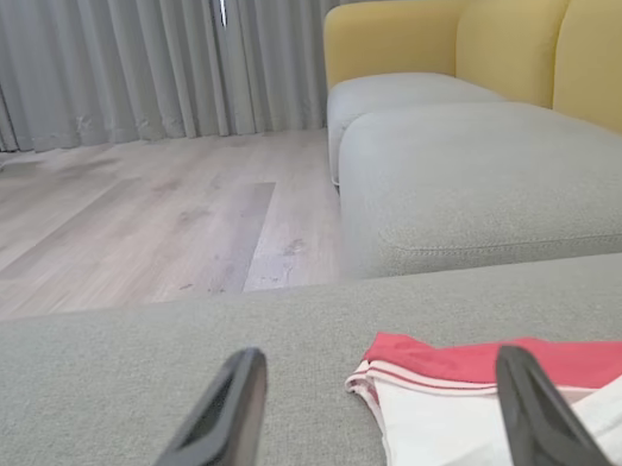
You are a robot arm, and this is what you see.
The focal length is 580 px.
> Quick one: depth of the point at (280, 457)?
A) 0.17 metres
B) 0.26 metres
B
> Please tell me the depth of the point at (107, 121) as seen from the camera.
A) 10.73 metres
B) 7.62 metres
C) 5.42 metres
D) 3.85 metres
D
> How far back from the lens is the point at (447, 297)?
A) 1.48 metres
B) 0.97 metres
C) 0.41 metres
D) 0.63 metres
C
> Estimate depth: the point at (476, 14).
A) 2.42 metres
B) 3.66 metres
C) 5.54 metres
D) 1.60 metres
A
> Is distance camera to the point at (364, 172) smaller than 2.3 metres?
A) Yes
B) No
A
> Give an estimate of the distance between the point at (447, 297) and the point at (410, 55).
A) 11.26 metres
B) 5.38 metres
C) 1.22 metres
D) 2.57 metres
D
